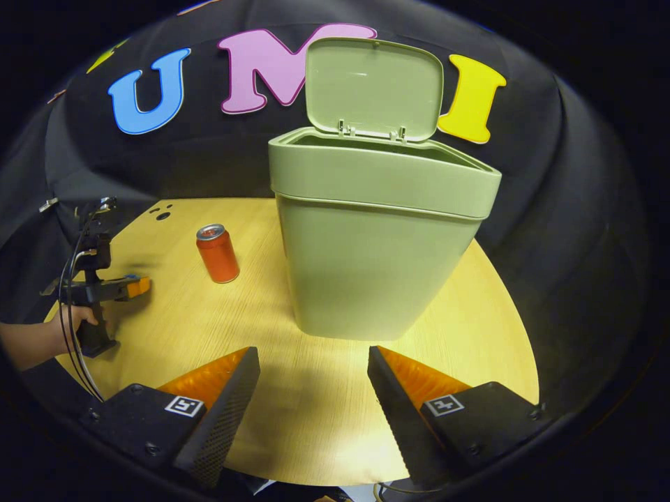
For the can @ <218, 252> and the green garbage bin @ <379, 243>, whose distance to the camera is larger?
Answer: The can.
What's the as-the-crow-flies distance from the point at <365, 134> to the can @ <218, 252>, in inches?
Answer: Roughly 12.6 inches in a straight line.
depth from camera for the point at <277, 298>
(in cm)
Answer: The depth is 37.5 centimeters.
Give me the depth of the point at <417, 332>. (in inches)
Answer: 12.4 inches.
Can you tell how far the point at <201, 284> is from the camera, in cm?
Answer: The point at <201, 284> sits about 38.8 centimeters away.
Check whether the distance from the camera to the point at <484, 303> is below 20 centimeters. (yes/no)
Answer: No
